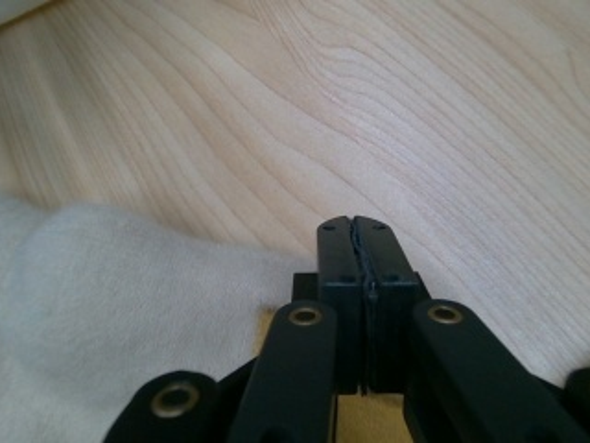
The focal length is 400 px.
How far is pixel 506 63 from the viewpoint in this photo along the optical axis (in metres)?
0.16

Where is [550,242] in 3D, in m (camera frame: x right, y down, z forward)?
(0.089, 0.007, 0.135)

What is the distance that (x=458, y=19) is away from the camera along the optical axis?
174 millimetres

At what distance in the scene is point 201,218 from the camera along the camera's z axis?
0.15 metres

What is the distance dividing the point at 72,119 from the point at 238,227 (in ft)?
0.31

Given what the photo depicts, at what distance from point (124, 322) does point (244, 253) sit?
3.8 centimetres

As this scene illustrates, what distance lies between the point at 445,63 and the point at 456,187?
0.190 feet

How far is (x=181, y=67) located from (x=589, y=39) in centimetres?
17.7

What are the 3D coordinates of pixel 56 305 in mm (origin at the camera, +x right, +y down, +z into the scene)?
(-69, 24, 120)

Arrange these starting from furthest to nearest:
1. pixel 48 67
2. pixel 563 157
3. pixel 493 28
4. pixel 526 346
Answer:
pixel 48 67
pixel 493 28
pixel 563 157
pixel 526 346

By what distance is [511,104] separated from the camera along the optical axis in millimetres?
156

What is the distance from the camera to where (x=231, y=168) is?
161mm

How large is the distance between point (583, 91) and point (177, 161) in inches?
6.53

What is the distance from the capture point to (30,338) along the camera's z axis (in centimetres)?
12.2

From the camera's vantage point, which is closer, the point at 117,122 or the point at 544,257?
the point at 544,257

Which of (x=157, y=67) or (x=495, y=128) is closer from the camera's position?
(x=495, y=128)

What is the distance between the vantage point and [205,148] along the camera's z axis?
16.6 cm

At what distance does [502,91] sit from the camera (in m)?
0.16

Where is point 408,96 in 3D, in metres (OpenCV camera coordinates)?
(0.047, -0.051, 0.163)

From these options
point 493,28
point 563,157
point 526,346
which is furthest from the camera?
point 493,28

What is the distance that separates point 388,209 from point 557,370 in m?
0.07

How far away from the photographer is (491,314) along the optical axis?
5.08 inches

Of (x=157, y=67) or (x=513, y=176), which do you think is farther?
(x=157, y=67)
